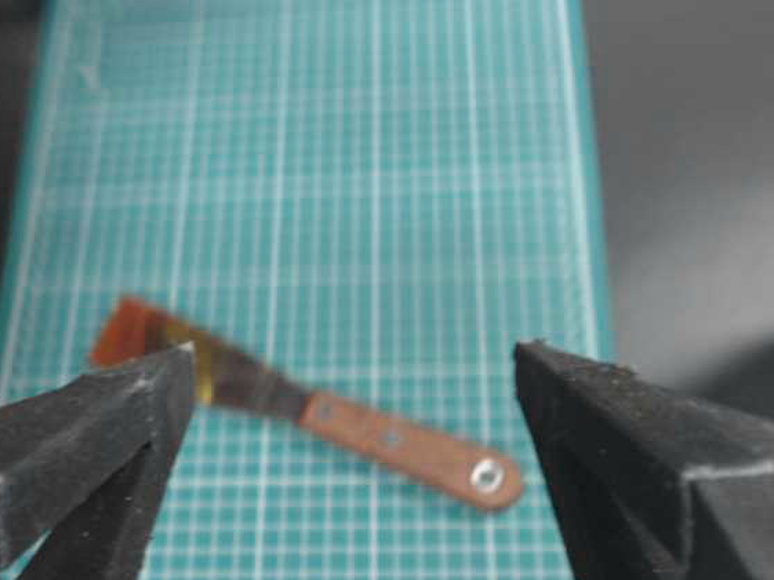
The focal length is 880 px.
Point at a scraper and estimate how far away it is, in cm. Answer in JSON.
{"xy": [362, 420], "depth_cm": 39.6}
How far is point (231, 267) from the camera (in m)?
0.446
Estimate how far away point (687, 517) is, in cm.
8.4
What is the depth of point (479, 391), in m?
0.406
